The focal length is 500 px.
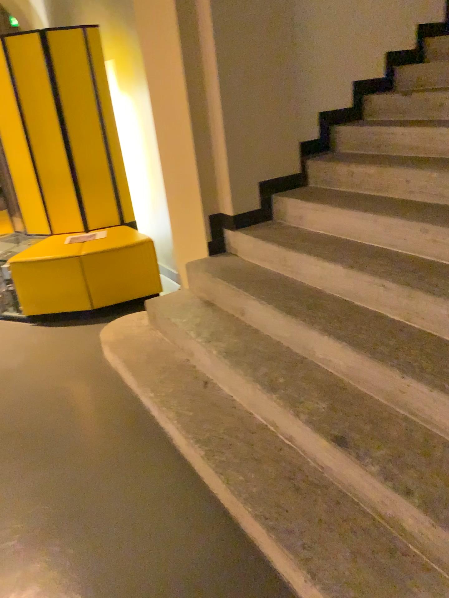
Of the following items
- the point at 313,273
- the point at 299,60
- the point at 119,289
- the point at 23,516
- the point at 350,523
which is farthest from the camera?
the point at 119,289

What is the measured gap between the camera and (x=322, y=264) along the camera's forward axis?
2375 millimetres

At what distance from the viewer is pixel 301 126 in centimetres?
322

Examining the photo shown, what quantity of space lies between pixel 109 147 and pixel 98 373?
1.88 meters

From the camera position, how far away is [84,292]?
354cm

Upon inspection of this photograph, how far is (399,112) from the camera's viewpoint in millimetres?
3152

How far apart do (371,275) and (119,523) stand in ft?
4.57

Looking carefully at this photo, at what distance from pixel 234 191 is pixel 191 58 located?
771mm

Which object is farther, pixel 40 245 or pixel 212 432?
pixel 40 245

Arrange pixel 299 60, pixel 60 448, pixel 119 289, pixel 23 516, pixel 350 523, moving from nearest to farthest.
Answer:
pixel 350 523 → pixel 23 516 → pixel 60 448 → pixel 299 60 → pixel 119 289

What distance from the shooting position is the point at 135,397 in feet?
8.23

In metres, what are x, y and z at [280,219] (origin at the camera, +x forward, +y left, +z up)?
(3.03, -0.35, 0.45)

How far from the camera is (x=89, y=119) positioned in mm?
3707

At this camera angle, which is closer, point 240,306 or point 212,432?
point 212,432

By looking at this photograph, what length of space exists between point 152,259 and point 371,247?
1.74m

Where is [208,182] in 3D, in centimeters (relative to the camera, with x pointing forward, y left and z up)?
(299, 9, 66)

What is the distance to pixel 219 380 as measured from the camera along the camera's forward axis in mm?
2270

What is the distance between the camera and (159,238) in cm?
391

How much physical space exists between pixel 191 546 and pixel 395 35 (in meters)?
3.45

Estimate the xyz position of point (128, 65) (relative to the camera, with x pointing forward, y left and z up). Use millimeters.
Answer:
(3729, 711, 1705)

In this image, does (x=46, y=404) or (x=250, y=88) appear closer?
(x=46, y=404)

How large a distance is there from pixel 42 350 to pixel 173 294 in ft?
3.09

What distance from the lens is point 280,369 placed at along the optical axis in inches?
82.3
